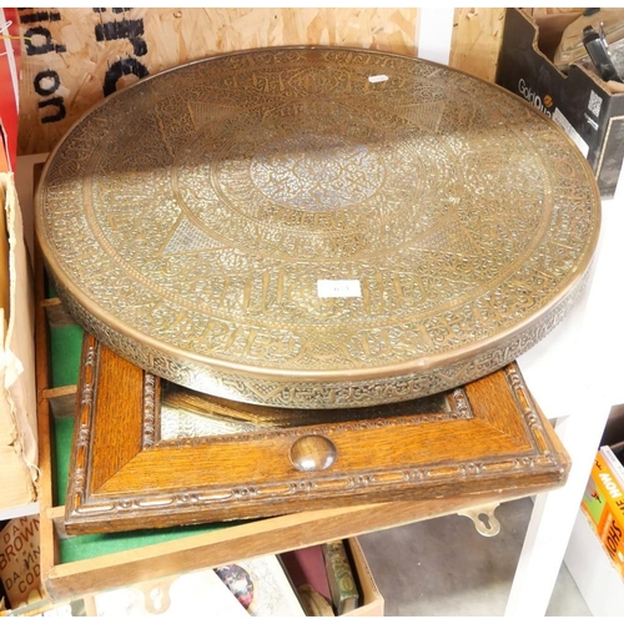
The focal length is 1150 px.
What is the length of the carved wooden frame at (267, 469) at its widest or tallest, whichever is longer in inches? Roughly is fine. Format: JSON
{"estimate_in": 19}
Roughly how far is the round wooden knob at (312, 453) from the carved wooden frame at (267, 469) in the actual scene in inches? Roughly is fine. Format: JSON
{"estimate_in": 2}
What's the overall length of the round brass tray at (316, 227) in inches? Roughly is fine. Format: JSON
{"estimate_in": 24}
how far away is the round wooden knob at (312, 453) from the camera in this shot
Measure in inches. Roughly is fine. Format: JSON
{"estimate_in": 44}
